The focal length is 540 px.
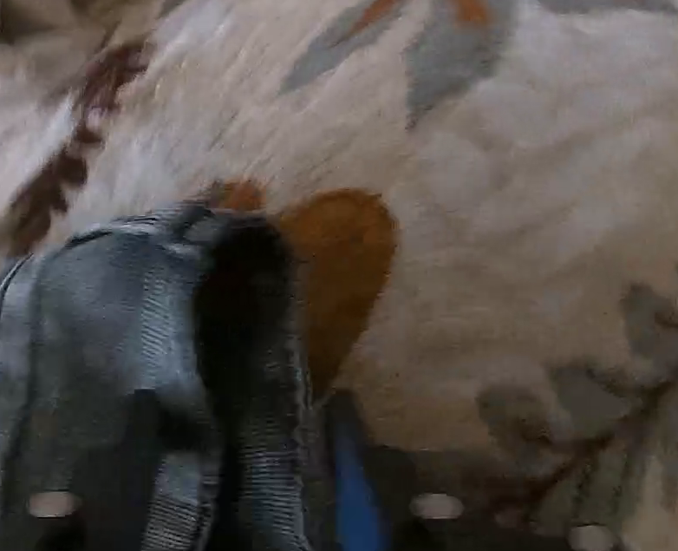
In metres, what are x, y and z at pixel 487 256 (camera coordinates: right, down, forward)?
(0.043, -0.005, 0.151)

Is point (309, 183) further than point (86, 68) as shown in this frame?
No

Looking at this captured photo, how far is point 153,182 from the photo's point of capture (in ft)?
0.71

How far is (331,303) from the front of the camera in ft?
0.54

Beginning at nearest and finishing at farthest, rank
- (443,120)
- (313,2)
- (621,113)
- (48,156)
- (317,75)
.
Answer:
1. (621,113)
2. (443,120)
3. (317,75)
4. (313,2)
5. (48,156)

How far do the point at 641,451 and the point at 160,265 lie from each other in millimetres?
128

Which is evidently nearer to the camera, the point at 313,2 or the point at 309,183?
the point at 309,183

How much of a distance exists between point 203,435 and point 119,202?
0.471ft

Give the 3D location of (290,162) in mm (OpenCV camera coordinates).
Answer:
(-17, -42, 193)

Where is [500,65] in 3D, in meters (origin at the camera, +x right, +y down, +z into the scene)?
(0.061, -0.073, 0.175)

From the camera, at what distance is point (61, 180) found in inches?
9.58

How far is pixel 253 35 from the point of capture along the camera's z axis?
0.24 m

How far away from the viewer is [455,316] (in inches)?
5.80

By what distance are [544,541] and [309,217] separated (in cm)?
13.1

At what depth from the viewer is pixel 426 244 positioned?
0.524 feet

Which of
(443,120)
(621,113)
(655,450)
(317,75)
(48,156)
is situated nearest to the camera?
(655,450)

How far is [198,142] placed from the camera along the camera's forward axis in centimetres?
21.7

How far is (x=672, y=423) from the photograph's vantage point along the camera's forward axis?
0.11m

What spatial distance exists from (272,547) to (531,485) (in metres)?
0.07

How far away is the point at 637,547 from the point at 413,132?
14.4 cm

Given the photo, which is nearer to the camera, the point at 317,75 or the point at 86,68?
the point at 317,75

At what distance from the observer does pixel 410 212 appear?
16.6 cm

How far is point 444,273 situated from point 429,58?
0.288 feet
